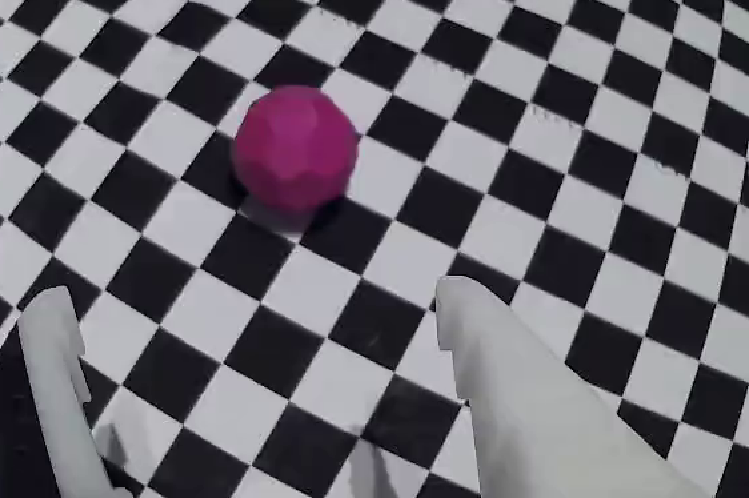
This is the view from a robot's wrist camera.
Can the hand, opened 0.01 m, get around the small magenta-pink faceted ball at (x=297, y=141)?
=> no
